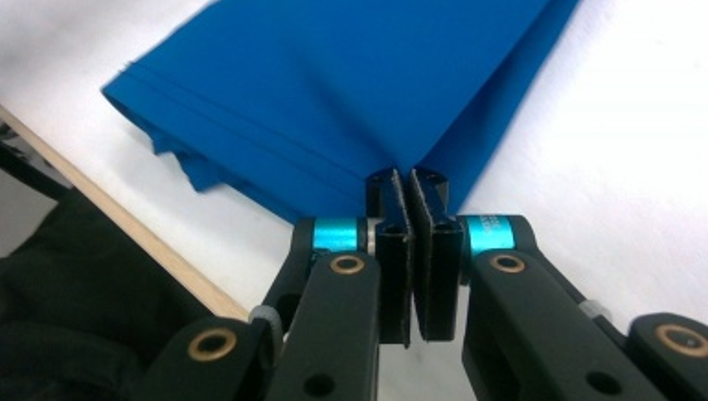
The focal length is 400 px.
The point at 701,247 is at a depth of 11.1 cm.
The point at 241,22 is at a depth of 20.2 cm.
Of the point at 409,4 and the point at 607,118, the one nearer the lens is the point at 607,118.
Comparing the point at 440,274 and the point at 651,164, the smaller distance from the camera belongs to the point at 440,274.
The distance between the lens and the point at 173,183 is 19.0 cm.
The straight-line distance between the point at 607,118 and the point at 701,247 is 5.0 cm.
